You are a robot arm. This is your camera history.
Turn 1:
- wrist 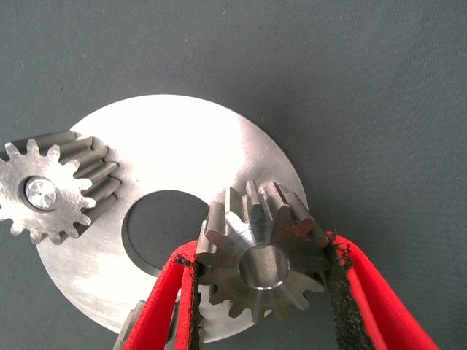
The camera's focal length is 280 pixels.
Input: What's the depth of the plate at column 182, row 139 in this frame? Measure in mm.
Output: About 125 mm from the camera.
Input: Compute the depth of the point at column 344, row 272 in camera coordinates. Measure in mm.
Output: I'd say 77 mm.
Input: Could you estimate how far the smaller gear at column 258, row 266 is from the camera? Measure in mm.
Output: 90 mm or so.
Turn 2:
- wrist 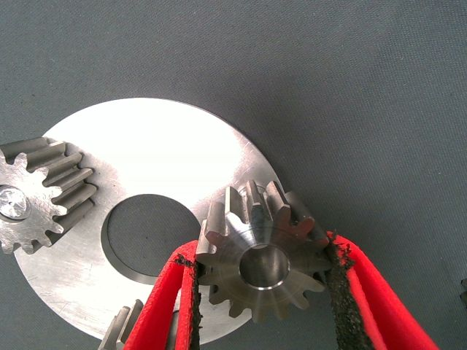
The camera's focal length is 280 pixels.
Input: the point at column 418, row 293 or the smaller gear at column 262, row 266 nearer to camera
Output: The nearer one is the smaller gear at column 262, row 266.
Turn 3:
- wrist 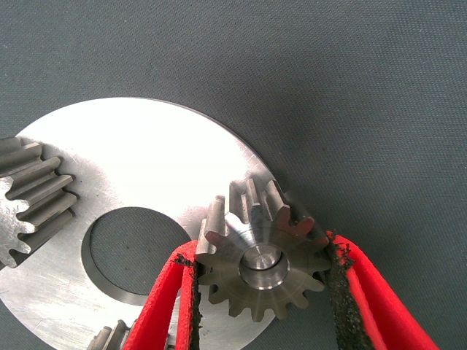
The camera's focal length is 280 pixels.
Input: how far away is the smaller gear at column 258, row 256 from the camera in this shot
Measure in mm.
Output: The camera is 90 mm from the smaller gear at column 258, row 256.
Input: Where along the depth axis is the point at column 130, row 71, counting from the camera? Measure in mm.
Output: It's roughly 107 mm from the lens.
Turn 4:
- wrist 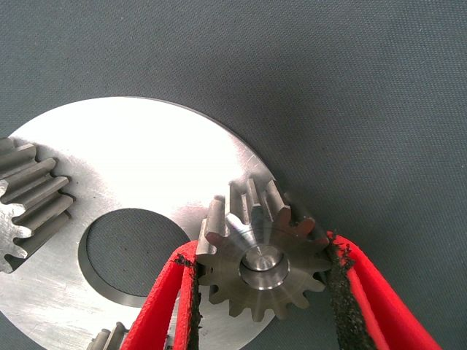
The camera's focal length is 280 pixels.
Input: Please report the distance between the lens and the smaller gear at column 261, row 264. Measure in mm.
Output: I'd say 90 mm.
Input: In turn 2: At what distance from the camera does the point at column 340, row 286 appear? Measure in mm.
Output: Looks like 78 mm.
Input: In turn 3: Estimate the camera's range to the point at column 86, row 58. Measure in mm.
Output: Its depth is about 105 mm.
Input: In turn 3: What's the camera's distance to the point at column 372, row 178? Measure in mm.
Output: Estimated at 123 mm.
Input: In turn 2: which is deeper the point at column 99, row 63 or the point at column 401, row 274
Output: Farther: the point at column 401, row 274
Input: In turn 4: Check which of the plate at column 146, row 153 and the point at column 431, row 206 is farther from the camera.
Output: The point at column 431, row 206, it's more distant.
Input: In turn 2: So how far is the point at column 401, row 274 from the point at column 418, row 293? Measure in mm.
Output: About 18 mm apart.
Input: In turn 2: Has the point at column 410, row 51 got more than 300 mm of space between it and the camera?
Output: No
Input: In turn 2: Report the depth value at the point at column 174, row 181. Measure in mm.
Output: Approximately 127 mm.
